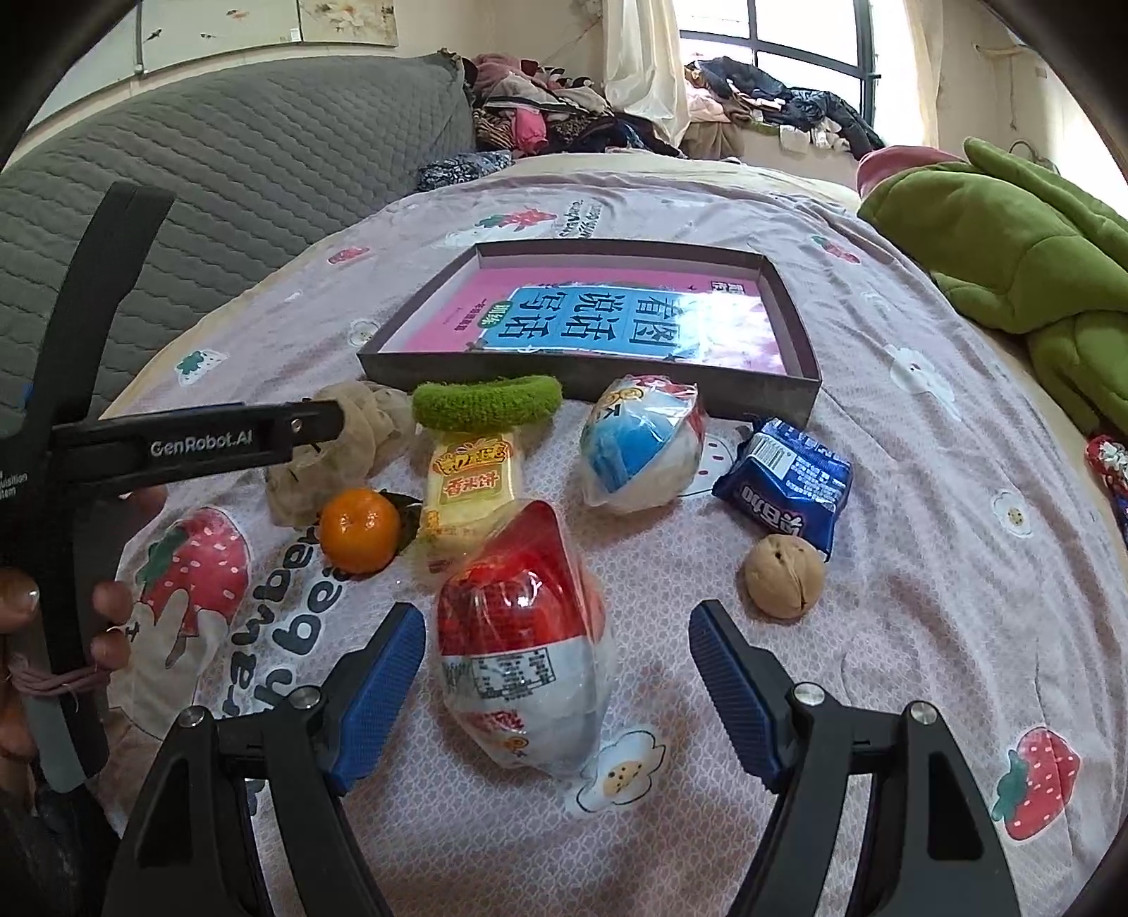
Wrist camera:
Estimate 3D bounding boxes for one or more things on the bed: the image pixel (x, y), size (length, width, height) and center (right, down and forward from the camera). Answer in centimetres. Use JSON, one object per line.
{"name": "orange tangerine", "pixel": [360, 527], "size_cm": [3.4, 3.1, 1.9], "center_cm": [-8.8, 3.1, 17.2]}

